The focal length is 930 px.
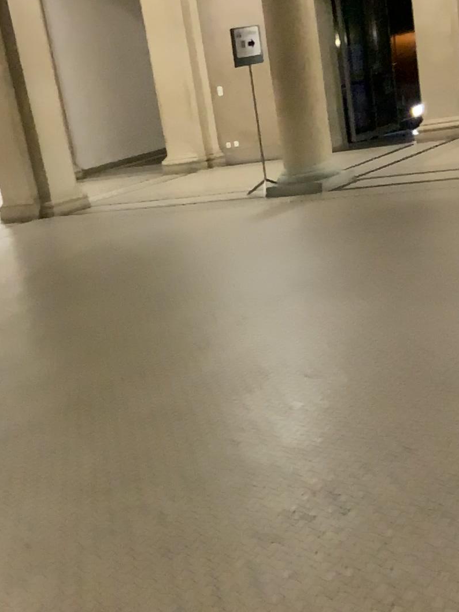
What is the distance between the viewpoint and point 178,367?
461 centimetres

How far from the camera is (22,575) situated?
2.77m

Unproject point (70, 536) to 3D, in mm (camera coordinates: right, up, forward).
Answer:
(-524, -762, 2984)

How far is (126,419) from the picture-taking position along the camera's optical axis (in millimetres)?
4004

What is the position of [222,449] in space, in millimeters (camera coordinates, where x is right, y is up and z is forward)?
(-28, -551, 3509)

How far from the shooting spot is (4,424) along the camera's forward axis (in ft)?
13.8

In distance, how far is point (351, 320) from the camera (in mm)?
4953

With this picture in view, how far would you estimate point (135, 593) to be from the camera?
8.45 ft

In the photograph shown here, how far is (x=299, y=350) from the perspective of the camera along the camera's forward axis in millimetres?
4587

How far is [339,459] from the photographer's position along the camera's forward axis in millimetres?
3276

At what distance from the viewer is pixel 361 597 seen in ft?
7.85
